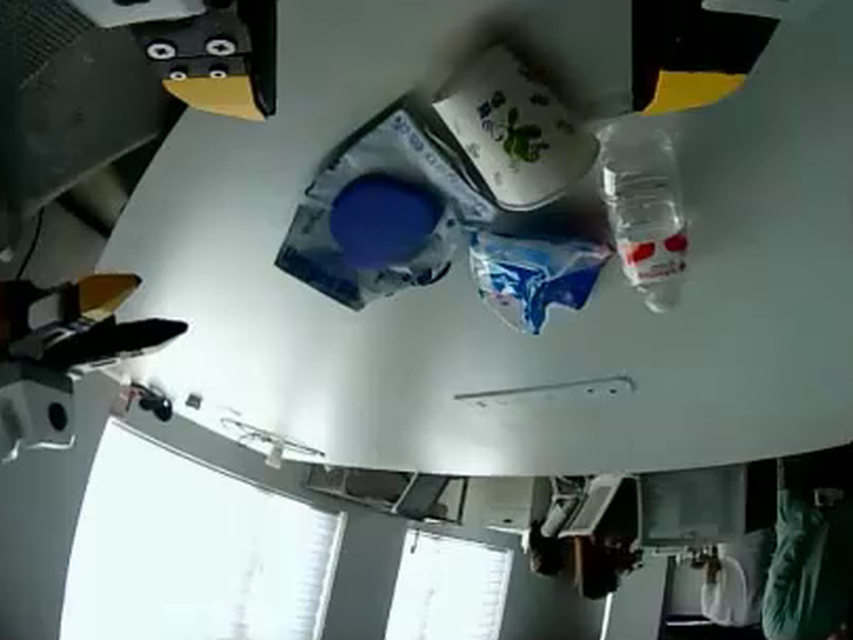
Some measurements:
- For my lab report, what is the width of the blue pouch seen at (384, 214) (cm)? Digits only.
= 8.3
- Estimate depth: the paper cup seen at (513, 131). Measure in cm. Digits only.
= 21.9
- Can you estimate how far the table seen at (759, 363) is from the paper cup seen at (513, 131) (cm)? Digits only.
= 47.6
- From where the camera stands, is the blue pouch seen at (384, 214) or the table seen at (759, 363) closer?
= blue pouch
